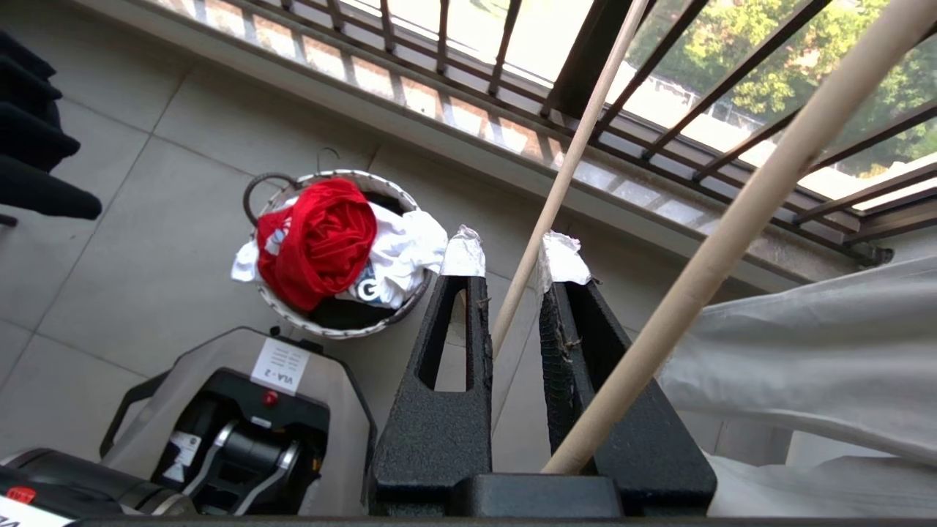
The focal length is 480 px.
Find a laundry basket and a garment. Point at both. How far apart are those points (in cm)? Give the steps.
Laundry basket: at (378, 189), depth ~ 103.7 cm
Garment: at (313, 235), depth ~ 89.6 cm
Gap across the image ~ 14.4 cm
Depth gap = 103.7 - 89.6 = 14.1 cm
Straight-line distance = sqrt(gap across the image**2 + depth gap**2) = sqrt(14.4**2 + 14.1**2) = 20.2 cm
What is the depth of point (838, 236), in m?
1.00
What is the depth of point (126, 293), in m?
1.26
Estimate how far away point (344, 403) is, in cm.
101.7
